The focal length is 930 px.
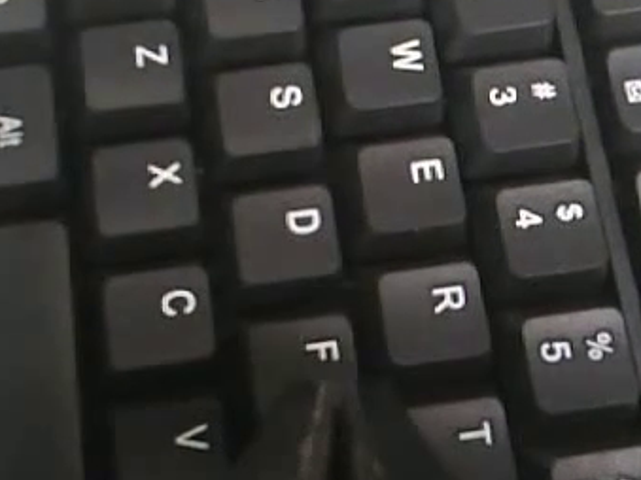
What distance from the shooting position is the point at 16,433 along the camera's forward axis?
125 mm

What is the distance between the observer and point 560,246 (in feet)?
0.432

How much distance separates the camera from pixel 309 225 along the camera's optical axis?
0.132 metres

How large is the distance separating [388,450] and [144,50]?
7.3cm

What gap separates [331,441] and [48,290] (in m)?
0.052

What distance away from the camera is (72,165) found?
13.4cm

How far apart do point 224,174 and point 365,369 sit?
3.4cm

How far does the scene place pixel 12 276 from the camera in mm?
129

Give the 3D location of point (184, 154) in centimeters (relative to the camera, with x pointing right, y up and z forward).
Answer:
(-2.0, 1.2, 13.3)

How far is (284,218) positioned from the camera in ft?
0.432

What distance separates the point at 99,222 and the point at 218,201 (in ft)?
0.055

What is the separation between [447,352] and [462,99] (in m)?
0.038

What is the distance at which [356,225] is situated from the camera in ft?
0.434

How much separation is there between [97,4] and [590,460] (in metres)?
0.096

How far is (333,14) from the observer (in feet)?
0.461

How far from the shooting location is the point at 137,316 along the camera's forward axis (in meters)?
0.128

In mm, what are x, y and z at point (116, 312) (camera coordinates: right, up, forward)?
(-28, -10, 128)

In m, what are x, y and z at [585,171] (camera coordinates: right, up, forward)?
(0.039, 0.010, 0.137)
